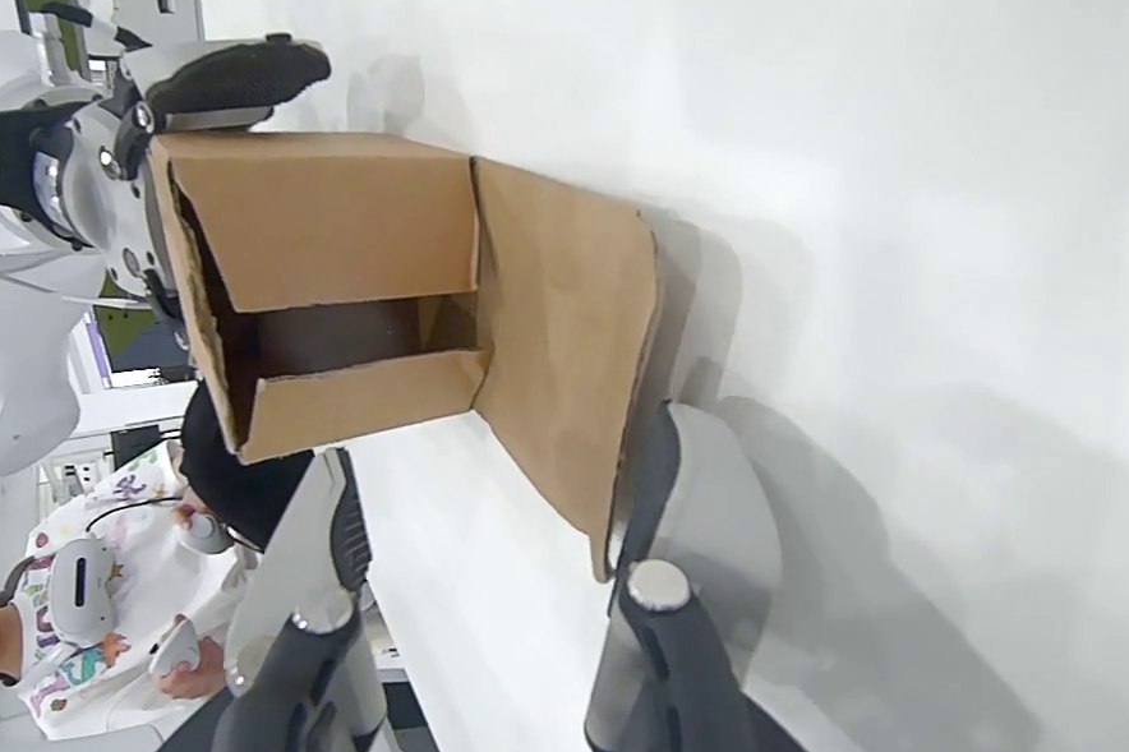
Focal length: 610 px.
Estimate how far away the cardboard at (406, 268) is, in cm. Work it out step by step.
Actual span ≈ 8.2 cm
Endpoints: (358, 434), (442, 150)
Apparent span = sqrt((442 - 358)^2 + (434 - 150)^2) = 296 px
Distance from the camera = focal length * actual span / apparent span = 610 * 8.2 / 296 = 16.9 cm
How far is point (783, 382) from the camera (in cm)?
10.0
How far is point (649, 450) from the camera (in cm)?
10.8
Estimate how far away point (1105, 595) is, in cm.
6.6
